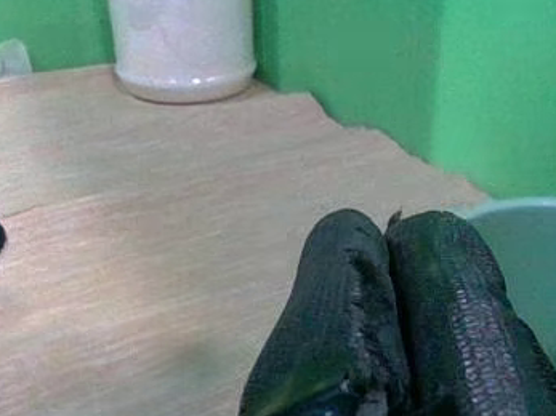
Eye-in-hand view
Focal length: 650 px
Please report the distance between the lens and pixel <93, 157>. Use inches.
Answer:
I'd estimate 16.2 inches.
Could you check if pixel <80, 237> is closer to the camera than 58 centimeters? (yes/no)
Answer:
yes
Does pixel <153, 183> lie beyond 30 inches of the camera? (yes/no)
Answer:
no
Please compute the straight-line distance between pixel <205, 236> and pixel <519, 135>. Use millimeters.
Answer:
Looks like 167 millimeters.
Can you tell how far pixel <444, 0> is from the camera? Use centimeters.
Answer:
34.6 centimeters, roughly.
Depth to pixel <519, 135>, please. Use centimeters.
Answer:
About 32.2 centimeters.
